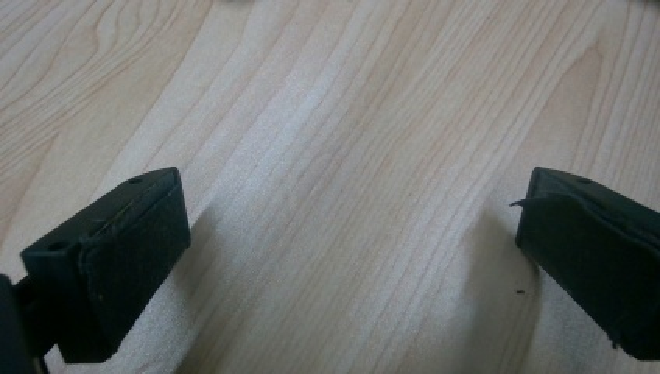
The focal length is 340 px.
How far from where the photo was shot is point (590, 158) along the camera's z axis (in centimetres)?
10.6

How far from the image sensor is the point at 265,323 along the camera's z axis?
0.087 metres

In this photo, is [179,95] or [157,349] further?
[179,95]

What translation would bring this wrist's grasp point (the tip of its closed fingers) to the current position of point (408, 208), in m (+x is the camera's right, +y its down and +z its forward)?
(0.013, 0.004, -0.012)

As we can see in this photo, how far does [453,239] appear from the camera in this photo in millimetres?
96

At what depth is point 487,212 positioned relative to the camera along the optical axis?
0.099 metres

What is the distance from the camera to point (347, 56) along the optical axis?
0.396 ft

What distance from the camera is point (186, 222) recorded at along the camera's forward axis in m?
0.089

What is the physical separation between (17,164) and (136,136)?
0.036m

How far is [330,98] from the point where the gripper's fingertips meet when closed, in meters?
0.033

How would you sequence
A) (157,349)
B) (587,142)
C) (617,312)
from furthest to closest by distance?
(587,142) > (157,349) > (617,312)

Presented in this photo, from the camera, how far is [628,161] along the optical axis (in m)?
0.106

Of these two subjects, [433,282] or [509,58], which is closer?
[433,282]

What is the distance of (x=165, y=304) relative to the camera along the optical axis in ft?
0.291

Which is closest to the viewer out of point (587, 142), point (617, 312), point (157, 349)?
point (617, 312)

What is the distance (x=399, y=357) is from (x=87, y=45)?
5.76 inches

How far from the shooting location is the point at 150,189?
0.235ft

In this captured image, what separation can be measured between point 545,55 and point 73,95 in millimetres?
166

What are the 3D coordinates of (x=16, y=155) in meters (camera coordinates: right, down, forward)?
(-0.098, -0.010, 0.105)

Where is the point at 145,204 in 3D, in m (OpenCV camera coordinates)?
(-0.037, 0.004, 0.068)

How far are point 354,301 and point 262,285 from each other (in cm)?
2.5

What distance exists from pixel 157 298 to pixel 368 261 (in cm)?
5.7

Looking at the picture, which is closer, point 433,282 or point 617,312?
point 617,312

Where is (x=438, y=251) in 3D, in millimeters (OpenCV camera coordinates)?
(30, 18, 95)

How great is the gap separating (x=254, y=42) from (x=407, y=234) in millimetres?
87

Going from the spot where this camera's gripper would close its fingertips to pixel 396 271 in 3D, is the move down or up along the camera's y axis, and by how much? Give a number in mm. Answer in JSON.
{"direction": "down", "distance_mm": 21}

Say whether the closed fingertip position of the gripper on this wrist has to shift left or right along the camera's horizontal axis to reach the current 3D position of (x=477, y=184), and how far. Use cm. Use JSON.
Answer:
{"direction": "right", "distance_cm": 3.5}
